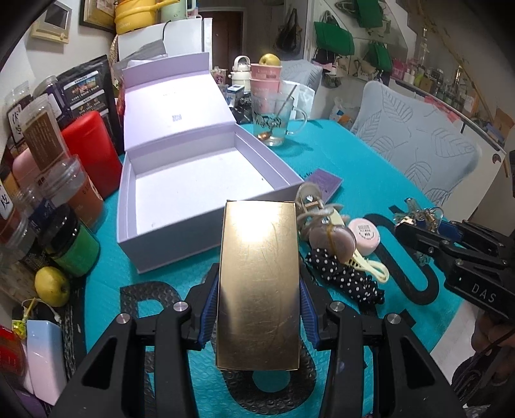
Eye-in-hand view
Input: In terms of distance to the camera, which is greater: the teal mat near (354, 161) or the gold box near (259, 286)?
Output: The teal mat.
Input: Of the two, the polka-dot bow and the beige clip, which is closest to the camera?
Output: The polka-dot bow.
Input: Estimate the distance that separates the open lavender box near (206, 225) and the pink round tin near (365, 233). Give it in centimeters.
Output: Approx. 19 cm.
Input: For my lab report, what is the width of the gold box near (259, 286) in centimeters?
Output: Approx. 4 cm.
